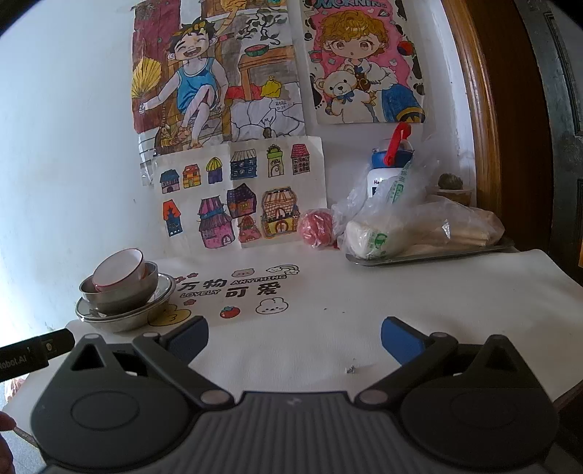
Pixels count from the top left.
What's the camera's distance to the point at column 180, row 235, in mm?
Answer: 566 millimetres
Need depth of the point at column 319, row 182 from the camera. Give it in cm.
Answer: 54.5 centimetres
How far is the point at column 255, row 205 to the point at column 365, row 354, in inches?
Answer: 16.0 inches
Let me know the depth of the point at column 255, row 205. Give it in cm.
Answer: 55.1 centimetres
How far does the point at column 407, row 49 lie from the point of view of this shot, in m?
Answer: 0.446 metres
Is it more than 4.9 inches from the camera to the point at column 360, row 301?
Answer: yes
